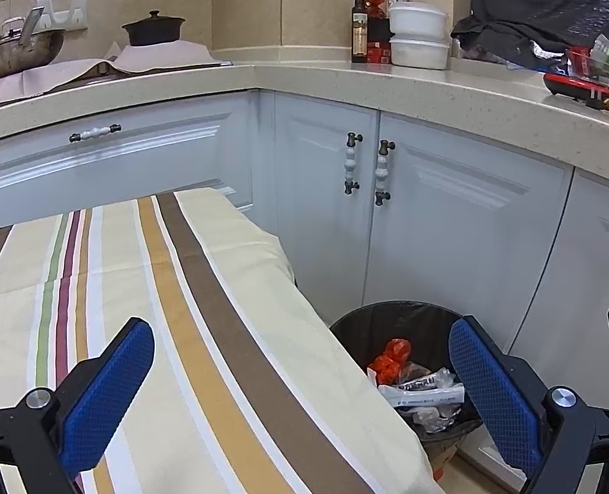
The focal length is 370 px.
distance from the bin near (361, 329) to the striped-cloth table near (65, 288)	0.429 m.
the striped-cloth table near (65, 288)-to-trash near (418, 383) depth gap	0.213 m.
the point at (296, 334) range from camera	0.289 m.
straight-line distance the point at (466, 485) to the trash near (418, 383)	0.401 m.
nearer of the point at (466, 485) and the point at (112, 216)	The point at (112, 216).
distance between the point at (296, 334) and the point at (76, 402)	0.228 m.
